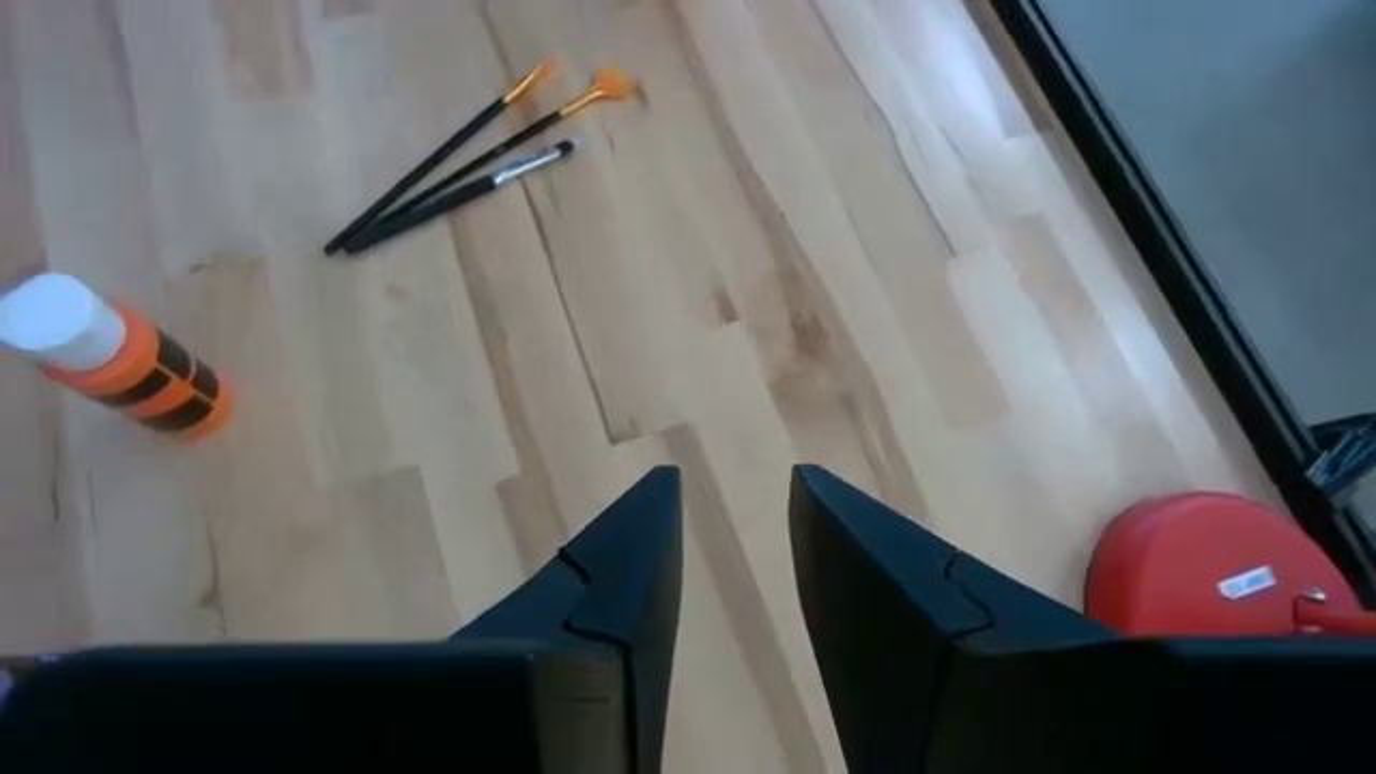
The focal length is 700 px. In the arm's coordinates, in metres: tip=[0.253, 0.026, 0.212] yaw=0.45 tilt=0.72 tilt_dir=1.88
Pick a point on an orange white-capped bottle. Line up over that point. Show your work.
Orange white-capped bottle: at (89, 336)
Where the gripper would land: (646, 593)
Gap right in the image ≈ -0.191 m
Gap up in the image ≈ 0.071 m
Image right, in the arm's axes = (cos(yaw), sin(yaw)) = (cos(0.45), sin(0.45)) = (0.900, 0.435)
Image up, in the arm's axes = (-sin(yaw), cos(yaw)) = (-0.435, 0.900)
Move = gap right × image right + gap up × image up = -0.191 × (0.900, 0.435) + 0.071 × (-0.435, 0.900) = (-0.203, -0.019) m
New position = tip + move = (0.253, 0.026) + (-0.203, -0.019) = (0.050, 0.007) m
Length of the move = √((-0.203)² + (-0.019)²) = 0.204 m
Lined up before the move (within 0.02 m)? 0.204 ≥ 0.02, so no
